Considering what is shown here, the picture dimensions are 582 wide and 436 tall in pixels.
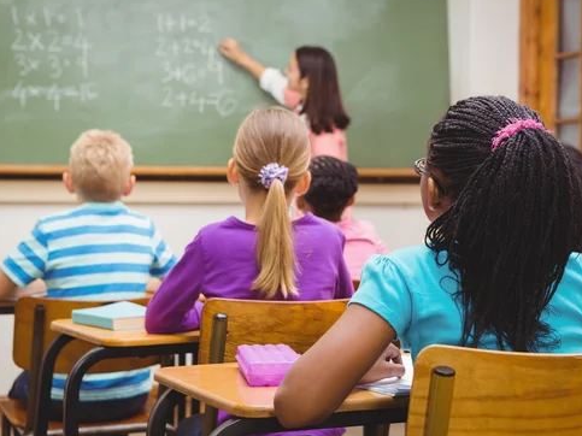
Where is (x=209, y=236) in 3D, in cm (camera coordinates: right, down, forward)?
(-18, 4, 205)

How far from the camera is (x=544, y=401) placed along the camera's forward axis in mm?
1113

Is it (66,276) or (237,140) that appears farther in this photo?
(66,276)

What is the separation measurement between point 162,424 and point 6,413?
1.00m

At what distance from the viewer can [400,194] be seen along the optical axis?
498 centimetres

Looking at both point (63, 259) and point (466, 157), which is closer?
point (466, 157)

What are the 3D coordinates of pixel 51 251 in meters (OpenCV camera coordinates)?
(-0.69, 0.10, 2.73)

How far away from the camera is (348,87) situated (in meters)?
4.88

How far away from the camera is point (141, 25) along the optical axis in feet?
14.6

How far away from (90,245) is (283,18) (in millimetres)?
2316

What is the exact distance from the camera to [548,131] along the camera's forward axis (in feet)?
4.39

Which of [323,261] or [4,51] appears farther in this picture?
[4,51]

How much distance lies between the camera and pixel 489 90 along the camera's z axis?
5024 mm

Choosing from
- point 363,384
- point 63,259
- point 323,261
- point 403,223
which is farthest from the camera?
point 403,223

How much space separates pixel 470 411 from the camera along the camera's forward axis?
1.09 metres

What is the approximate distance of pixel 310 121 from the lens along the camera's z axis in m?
4.58

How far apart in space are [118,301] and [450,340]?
51.8 inches

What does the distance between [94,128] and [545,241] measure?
339 cm

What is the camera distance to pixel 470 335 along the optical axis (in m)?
1.28

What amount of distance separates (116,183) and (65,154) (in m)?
1.58

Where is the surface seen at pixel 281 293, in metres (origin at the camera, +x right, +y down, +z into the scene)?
(-0.02, 0.17, 2.12)

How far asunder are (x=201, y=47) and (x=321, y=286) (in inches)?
103

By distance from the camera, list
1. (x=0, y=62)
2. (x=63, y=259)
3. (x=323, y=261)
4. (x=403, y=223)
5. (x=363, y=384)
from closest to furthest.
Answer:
(x=363, y=384) → (x=323, y=261) → (x=63, y=259) → (x=0, y=62) → (x=403, y=223)
